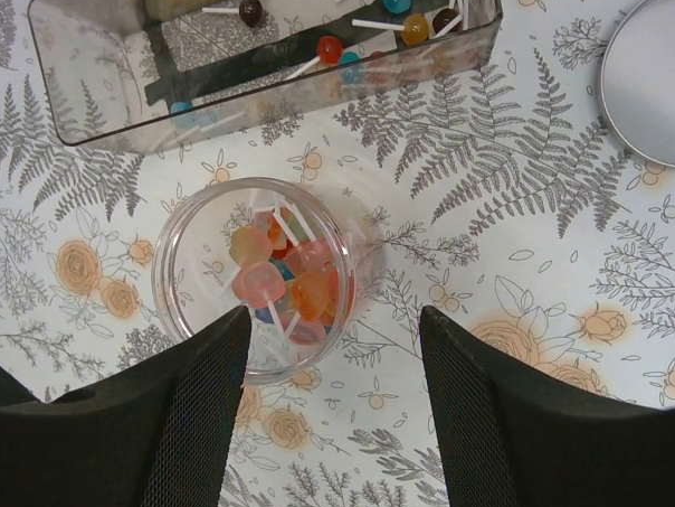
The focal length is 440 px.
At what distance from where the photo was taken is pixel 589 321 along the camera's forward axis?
0.756ft

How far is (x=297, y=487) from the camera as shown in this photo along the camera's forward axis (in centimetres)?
28.6

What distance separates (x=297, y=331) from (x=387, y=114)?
13.0 centimetres

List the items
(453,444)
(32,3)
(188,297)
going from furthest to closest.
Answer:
1. (188,297)
2. (32,3)
3. (453,444)

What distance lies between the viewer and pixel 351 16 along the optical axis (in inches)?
9.67

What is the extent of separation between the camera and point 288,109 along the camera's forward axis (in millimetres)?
244

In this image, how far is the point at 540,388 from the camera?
7.8 centimetres

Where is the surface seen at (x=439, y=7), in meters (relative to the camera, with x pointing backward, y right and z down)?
(-0.233, 0.054, -0.131)

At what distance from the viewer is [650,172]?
21.6cm

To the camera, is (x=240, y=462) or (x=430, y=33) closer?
(x=430, y=33)

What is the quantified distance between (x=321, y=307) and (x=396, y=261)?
69mm

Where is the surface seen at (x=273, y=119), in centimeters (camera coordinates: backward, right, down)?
(-25.7, -3.8, -7.8)

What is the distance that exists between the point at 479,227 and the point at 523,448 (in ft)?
0.614

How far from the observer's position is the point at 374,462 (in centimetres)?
27.0

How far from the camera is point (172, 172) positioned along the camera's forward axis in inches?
11.29

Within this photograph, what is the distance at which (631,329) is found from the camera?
0.739 ft

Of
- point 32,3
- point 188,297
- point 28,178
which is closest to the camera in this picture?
point 32,3

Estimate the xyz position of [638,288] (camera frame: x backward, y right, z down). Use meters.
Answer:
(-0.223, 0.155, 0.018)

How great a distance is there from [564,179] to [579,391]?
6.98 inches

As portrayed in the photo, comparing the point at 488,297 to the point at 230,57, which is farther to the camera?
the point at 230,57

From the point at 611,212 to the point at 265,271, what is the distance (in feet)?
0.585

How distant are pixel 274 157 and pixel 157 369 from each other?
196mm

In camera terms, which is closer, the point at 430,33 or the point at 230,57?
the point at 430,33
